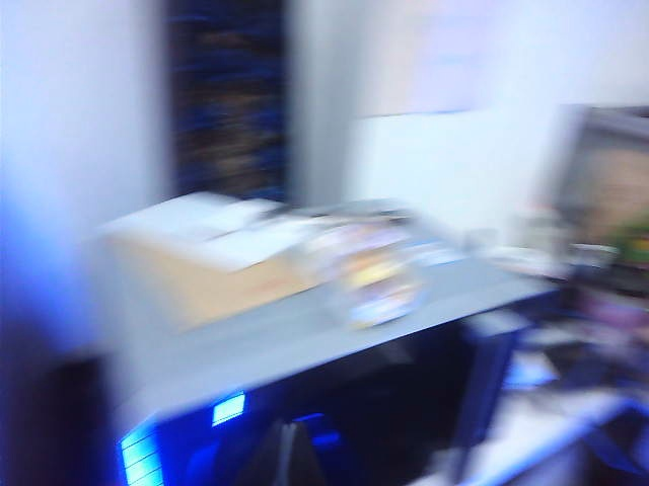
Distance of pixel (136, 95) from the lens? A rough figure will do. 0.77 m
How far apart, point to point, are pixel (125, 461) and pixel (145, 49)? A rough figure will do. 0.65 m
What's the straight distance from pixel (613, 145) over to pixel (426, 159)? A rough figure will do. 0.59 m
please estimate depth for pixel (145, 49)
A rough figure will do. 0.75 m
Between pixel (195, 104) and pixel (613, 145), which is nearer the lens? pixel (195, 104)
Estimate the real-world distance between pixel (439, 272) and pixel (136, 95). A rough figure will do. 0.58 m
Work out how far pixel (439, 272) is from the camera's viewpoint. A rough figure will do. 0.54 m
